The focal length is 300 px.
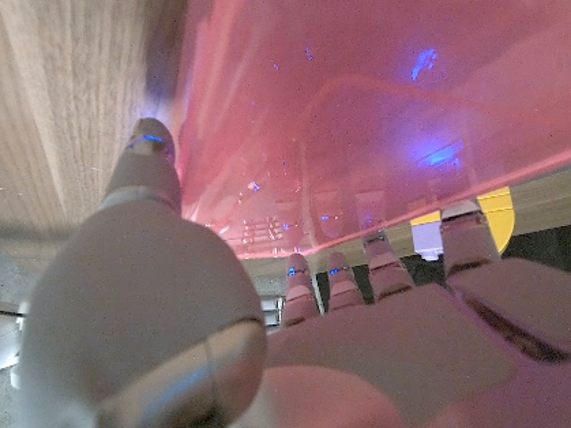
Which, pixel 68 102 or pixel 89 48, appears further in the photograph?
pixel 68 102

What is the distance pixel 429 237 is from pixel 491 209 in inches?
1.64

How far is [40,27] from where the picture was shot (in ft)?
0.345

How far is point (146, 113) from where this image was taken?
15.3 centimetres

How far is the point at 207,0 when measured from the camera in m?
0.098

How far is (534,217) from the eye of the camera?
40.8 centimetres

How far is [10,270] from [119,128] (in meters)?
0.745

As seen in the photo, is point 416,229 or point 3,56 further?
point 416,229

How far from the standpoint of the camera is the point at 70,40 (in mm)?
110

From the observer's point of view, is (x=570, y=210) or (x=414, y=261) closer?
(x=570, y=210)

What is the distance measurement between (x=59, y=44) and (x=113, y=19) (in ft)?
0.087

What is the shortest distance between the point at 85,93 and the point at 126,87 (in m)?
0.020

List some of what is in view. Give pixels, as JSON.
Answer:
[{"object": "case", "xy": [398, 93]}]

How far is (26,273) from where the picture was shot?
660 mm

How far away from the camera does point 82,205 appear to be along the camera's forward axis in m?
0.267

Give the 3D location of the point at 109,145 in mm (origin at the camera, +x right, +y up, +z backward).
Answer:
(-107, 38, -178)

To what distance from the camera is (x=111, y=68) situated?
0.410 ft

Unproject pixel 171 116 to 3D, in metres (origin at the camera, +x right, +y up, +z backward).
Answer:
(-0.059, 0.046, -0.153)
